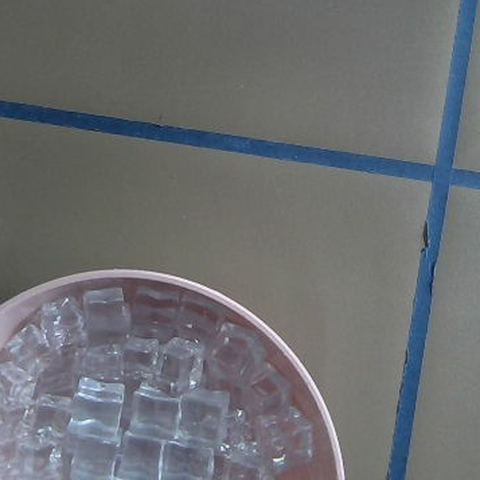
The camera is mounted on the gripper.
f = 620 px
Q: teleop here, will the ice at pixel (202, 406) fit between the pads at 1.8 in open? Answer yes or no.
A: Yes.
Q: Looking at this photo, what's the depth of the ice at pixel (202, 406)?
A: About 12.5 in from the camera.
